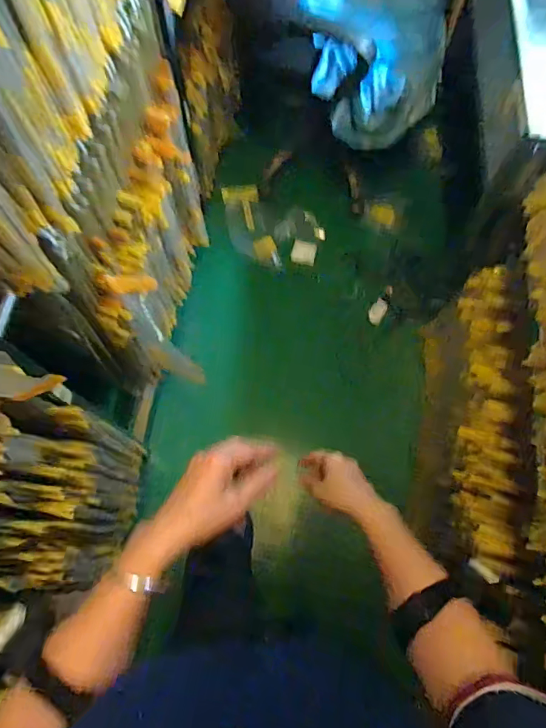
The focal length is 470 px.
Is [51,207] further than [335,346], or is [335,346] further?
[335,346]

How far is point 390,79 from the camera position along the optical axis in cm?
115.8

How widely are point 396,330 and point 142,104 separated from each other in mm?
914

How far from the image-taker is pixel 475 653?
393 mm

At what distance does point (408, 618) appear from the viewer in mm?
434

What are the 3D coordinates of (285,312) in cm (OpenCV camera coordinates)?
(4.2, -17.5, 159.3)

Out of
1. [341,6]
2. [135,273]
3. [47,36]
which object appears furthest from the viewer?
[341,6]

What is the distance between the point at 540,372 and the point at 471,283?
0.422 metres

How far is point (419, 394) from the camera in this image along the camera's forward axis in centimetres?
136.7

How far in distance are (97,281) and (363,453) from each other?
0.905 metres

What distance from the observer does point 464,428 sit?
3.262 ft

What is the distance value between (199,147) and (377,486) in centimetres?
117.0

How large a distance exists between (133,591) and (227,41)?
1.514 meters

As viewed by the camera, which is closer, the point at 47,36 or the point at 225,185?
the point at 47,36

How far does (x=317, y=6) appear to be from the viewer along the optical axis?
4.129ft

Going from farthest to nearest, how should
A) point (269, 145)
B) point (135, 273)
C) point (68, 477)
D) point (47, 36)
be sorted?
1. point (269, 145)
2. point (135, 273)
3. point (68, 477)
4. point (47, 36)

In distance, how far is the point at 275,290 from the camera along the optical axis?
62.86 inches

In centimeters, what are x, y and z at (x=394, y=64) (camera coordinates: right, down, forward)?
(30.0, -74.1, 116.7)

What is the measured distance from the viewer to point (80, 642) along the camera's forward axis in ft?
1.230

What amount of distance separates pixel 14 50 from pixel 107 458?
64.5cm

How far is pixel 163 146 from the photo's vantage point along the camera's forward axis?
1.045 m

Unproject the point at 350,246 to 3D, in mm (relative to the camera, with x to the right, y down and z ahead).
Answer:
(285, -429, 1722)

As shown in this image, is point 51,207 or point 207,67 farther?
point 207,67
